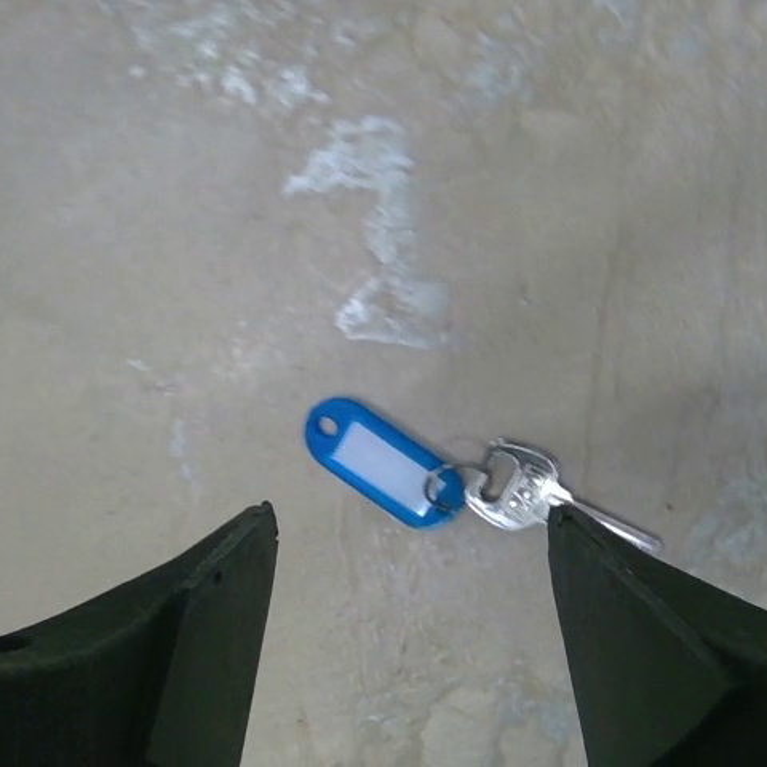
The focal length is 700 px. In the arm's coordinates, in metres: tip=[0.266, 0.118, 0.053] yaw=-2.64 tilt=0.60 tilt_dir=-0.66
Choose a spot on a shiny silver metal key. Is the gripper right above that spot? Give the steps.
Shiny silver metal key: at (518, 494)
Going straight down, the gripper lands at: (452, 495)
Gap right in the picture ≈ 0.017 m
Gap up in the picture ≈ 0.001 m
Picture right, in the arm's axes = (cos(yaw), sin(yaw)) = (cos(-2.64), sin(-2.64)) = (-0.877, -0.481)
Picture up, in the arm's axes = (-sin(yaw), cos(yaw)) = (0.481, -0.877)
Move = gap right · picture right + gap up · picture up = 0.017 · (-0.877, -0.481) + 0.001 · (0.481, -0.877) = (-0.014, -0.009) m
New position = tip + move = (0.266, 0.118) + (-0.014, -0.009) = (0.252, 0.109) m
Distance to move = √((-0.014)² + (-0.009)²) = 0.017 m
Lined up (within 0.02 m)? 0.017 < 0.02, so yes
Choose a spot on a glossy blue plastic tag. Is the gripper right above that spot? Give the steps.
Glossy blue plastic tag: at (379, 460)
Going straight down, the gripper lands at: (452, 495)
Gap right in the picture ≈ -0.020 m
Gap up in the picture ≈ 0.009 m
Picture right, in the arm's axes = (cos(yaw), sin(yaw)) = (cos(-2.64), sin(-2.64)) = (-0.877, -0.481)
Picture up, in the arm's axes = (-sin(yaw), cos(yaw)) = (0.481, -0.877)
Move = gap right · picture right + gap up · picture up = -0.020 · (-0.877, -0.481) + 0.009 · (0.481, -0.877) = (0.022, 0.002) m
New position = tip + move = (0.266, 0.118) + (0.022, 0.002) = (0.288, 0.120) m
Distance to move = √(0.022² + 0.002²) = 0.022 m
Lined up (within 0.02 m)? 0.022 ≥ 0.02, so no
